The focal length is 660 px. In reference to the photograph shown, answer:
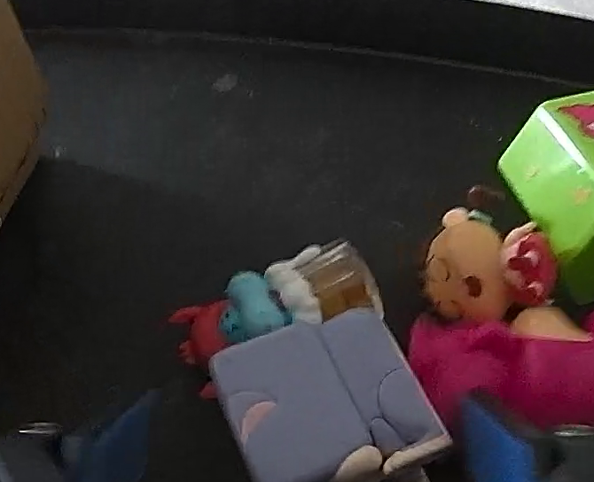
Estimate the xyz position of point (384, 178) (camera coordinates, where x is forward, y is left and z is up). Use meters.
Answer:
(0.233, -0.031, 0.022)

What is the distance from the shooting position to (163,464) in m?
0.172

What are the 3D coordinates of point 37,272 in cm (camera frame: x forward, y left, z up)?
(21.5, 8.9, -1.1)

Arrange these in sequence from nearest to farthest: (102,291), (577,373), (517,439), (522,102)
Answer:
(517,439) < (577,373) < (102,291) < (522,102)

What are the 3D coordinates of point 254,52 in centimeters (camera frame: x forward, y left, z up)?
(28.3, 1.9, 8.3)

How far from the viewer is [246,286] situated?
183 millimetres

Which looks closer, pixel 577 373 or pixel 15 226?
pixel 577 373

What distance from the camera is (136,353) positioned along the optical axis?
0.194 meters

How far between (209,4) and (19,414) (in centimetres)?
19.2

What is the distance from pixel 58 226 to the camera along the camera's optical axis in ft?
0.745

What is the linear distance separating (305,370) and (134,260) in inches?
3.71

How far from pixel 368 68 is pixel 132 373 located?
16.1 centimetres

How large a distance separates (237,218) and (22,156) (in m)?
0.080

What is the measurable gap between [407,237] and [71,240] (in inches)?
4.57

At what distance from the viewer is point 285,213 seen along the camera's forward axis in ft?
0.742

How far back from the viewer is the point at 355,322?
151 mm

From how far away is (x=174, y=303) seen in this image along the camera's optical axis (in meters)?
0.205

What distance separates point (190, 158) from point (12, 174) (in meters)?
0.067

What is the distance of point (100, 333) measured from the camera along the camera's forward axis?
19.9 cm

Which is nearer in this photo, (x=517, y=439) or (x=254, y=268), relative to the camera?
(x=517, y=439)

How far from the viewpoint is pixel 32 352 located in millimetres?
195

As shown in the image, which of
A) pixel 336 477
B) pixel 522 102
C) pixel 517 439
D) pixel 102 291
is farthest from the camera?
pixel 522 102

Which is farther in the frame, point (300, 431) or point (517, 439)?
point (300, 431)
